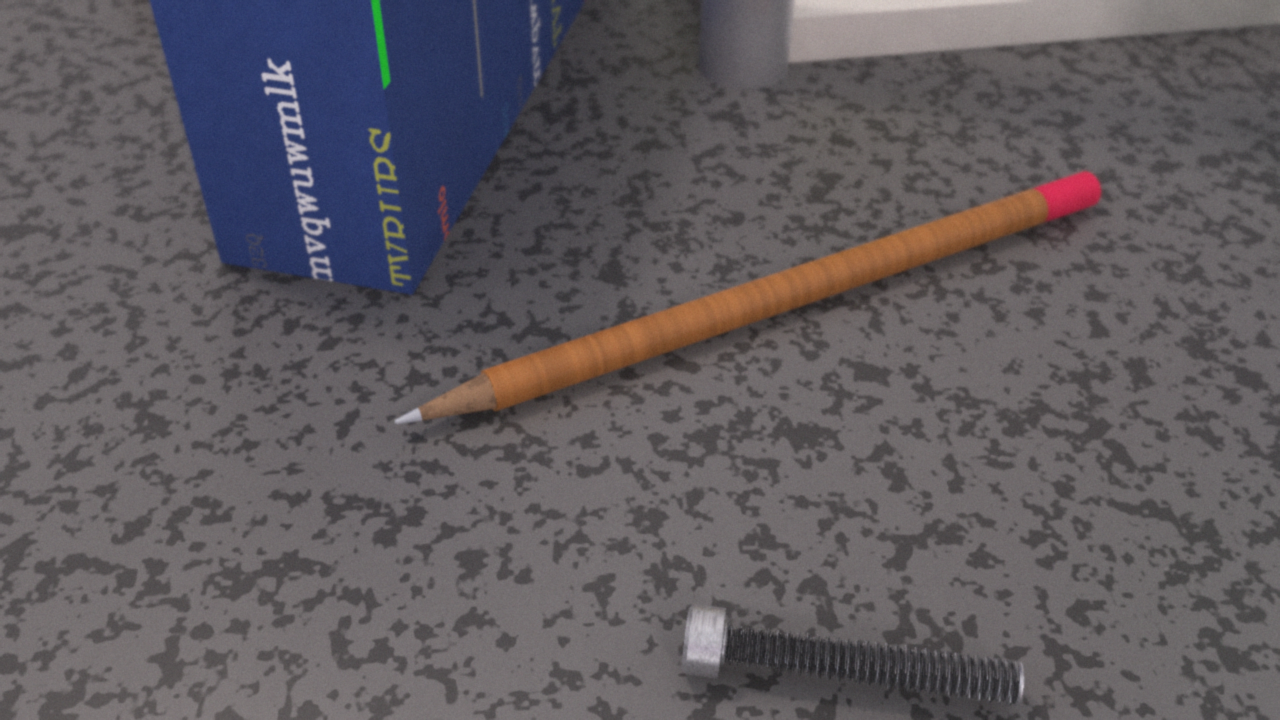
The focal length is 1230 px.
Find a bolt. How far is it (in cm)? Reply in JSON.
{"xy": [847, 659], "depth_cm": 16.1}
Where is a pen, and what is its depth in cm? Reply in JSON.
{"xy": [757, 300], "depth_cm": 21.5}
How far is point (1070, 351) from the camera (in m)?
0.215
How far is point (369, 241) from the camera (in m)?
0.217
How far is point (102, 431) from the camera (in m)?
0.197
